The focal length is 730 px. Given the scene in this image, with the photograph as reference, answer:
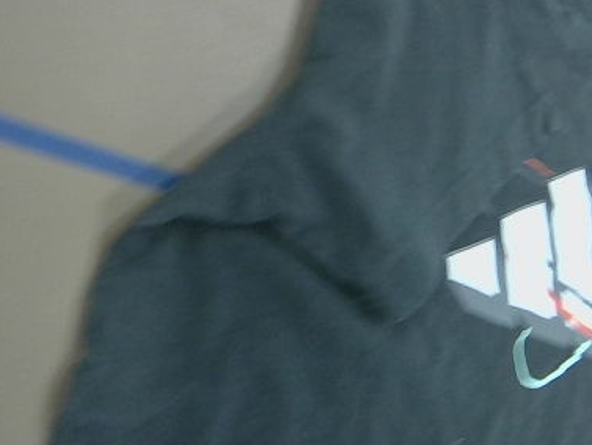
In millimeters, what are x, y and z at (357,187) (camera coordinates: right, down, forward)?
(30, -17, 366)

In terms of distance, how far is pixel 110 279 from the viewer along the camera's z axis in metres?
0.291

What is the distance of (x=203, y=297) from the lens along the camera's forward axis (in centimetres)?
31.5

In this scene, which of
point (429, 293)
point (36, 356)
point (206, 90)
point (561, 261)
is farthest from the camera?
point (561, 261)

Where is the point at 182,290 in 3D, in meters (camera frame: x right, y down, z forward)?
(-0.048, 0.028, 0.310)

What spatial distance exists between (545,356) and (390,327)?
12.6 centimetres

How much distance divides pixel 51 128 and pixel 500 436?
29.7 centimetres

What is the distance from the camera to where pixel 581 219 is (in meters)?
0.475

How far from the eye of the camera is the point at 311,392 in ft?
1.141

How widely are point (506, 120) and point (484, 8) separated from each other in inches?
2.63

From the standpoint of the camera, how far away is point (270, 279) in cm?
33.5

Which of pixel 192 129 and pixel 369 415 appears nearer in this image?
pixel 192 129

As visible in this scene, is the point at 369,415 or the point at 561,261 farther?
the point at 561,261

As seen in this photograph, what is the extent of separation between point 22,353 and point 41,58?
0.113 m

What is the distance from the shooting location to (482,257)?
1.385 feet

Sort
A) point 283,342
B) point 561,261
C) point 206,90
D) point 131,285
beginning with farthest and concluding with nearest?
point 561,261 > point 283,342 > point 206,90 > point 131,285

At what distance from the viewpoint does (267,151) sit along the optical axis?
332mm

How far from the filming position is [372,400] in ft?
1.211

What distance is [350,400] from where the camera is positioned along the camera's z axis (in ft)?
1.185

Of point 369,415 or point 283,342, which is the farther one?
point 369,415

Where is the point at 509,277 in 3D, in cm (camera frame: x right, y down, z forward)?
(12.3, 3.1, 43.5)

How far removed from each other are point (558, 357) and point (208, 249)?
0.251 m

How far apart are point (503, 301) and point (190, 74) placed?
22.9 cm
